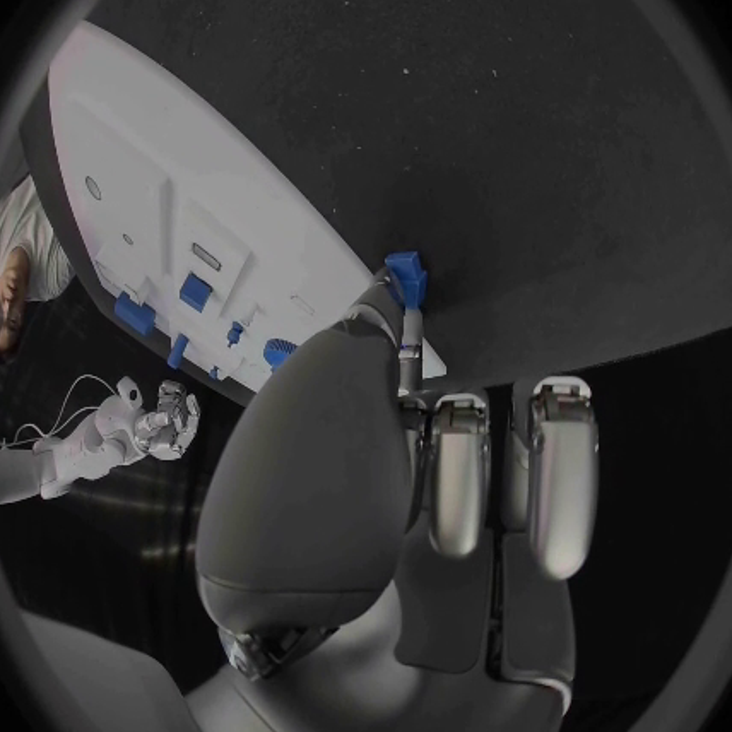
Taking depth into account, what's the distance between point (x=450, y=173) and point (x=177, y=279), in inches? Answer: My estimate is 9 in.
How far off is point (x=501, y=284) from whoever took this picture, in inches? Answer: About 5 in from the camera.
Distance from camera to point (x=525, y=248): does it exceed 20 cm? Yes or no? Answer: no
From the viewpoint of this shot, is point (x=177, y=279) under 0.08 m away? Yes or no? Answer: no
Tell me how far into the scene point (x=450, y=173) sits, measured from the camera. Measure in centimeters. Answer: Looks like 8 cm.
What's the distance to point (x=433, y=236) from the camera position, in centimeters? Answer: Roughly 11 cm.
